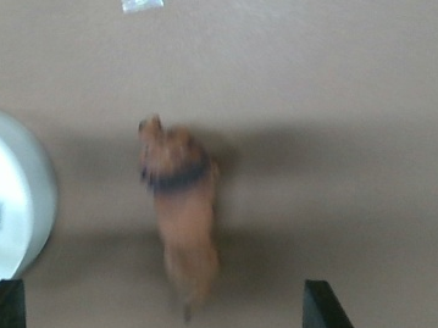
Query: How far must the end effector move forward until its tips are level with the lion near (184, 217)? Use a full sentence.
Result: Depth-wise, along the approach, the lion near (184, 217) lies in front of the fingers by 2.8 in.
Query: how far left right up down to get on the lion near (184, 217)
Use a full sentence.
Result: To aim the arm at the lion near (184, 217), jog it 0.2 in right and 0.1 in up.
